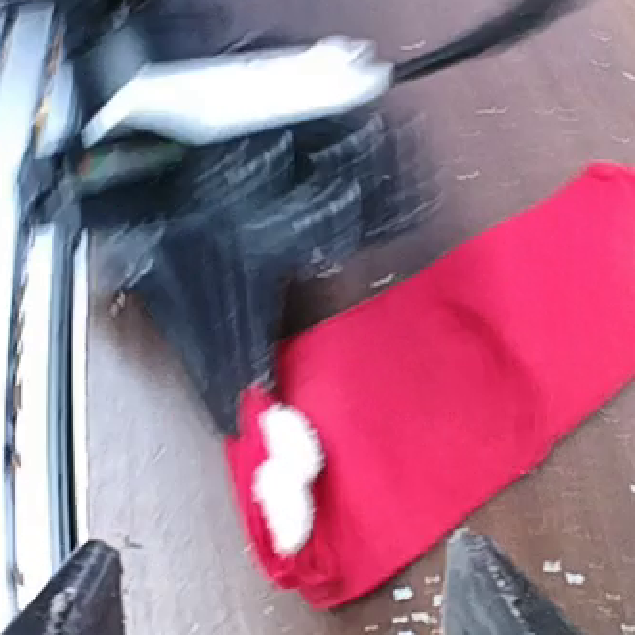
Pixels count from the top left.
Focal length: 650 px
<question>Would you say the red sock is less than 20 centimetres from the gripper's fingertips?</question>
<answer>Yes</answer>
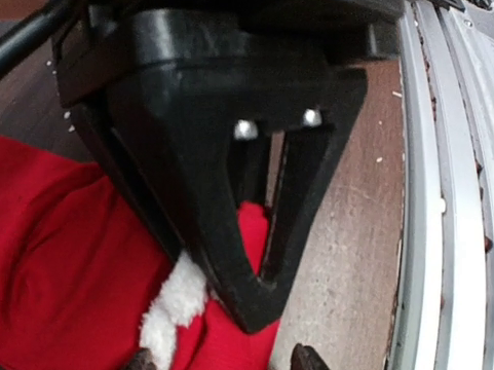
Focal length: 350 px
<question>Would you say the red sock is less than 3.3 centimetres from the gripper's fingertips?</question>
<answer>No</answer>
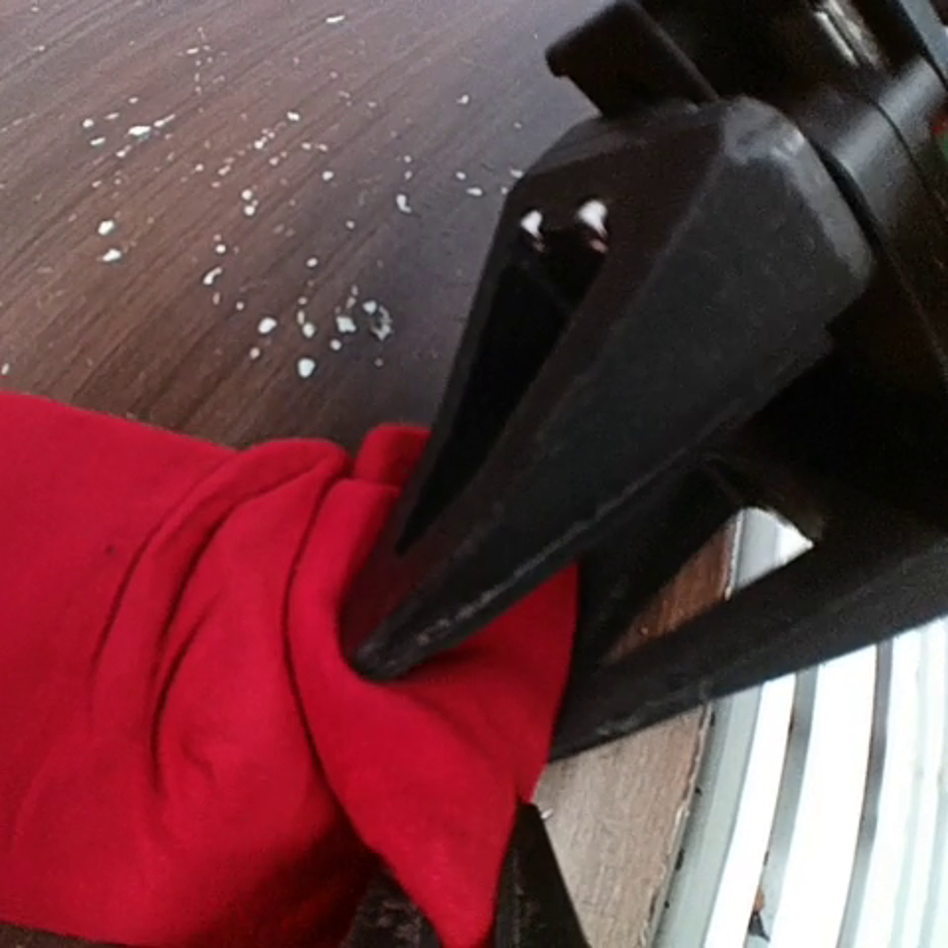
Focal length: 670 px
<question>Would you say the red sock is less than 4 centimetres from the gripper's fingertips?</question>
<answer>No</answer>
